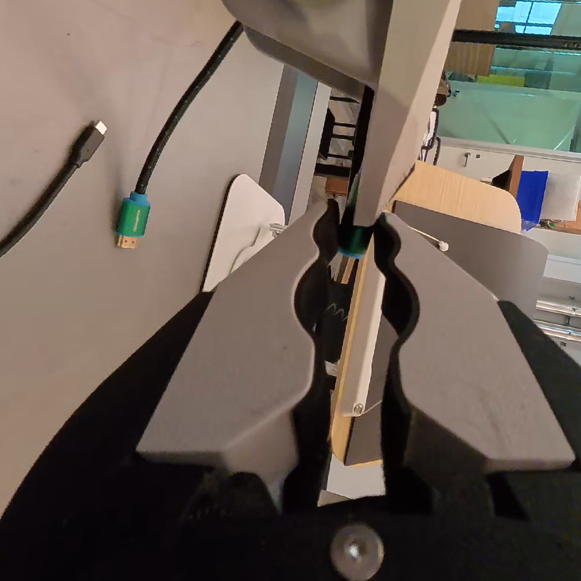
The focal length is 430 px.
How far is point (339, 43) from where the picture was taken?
10.2 centimetres

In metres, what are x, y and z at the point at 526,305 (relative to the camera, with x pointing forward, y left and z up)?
(0.586, -0.345, -0.020)

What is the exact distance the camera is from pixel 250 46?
0.44 meters

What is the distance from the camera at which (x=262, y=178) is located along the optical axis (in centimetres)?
53.2

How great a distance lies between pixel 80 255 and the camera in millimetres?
315

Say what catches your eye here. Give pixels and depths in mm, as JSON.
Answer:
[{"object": "table", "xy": [55, 31], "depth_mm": 259}]

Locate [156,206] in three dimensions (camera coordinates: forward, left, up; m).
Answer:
(0.370, 0.106, 0.072)

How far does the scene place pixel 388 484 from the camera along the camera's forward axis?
13.30 inches

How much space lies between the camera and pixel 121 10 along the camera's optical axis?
0.961 feet

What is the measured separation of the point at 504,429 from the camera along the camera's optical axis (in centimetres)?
6.5

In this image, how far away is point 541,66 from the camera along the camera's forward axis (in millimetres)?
4154
